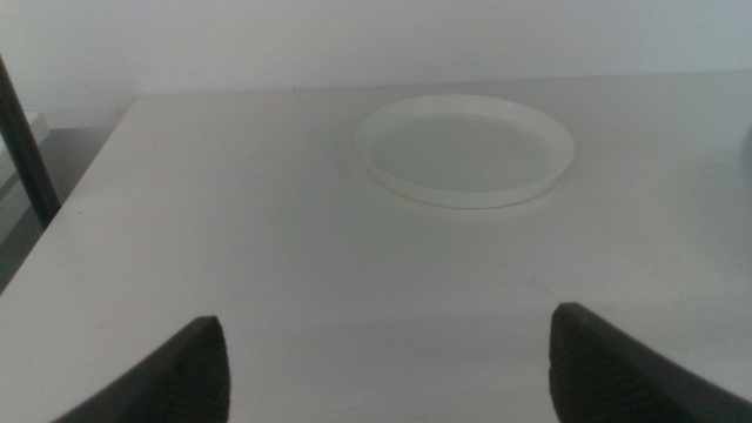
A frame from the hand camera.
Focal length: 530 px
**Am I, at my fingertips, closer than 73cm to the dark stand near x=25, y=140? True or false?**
True.

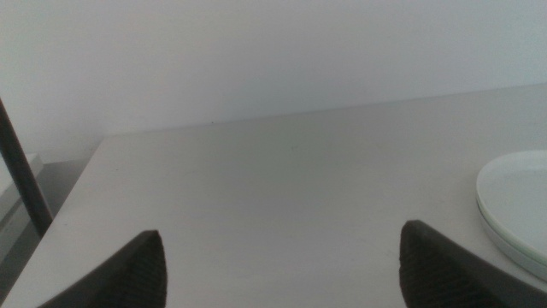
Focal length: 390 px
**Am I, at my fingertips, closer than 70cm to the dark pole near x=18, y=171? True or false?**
True.

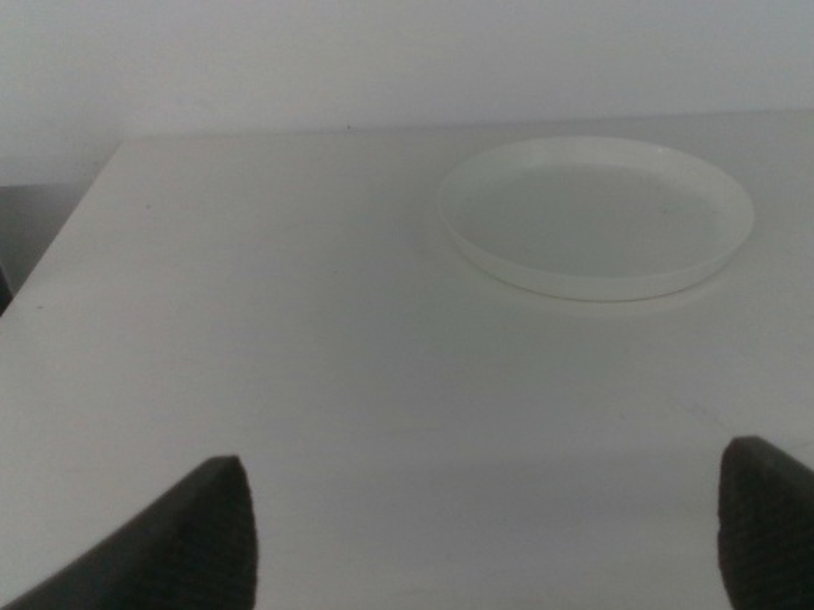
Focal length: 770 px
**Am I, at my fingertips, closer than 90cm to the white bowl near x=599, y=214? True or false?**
True.

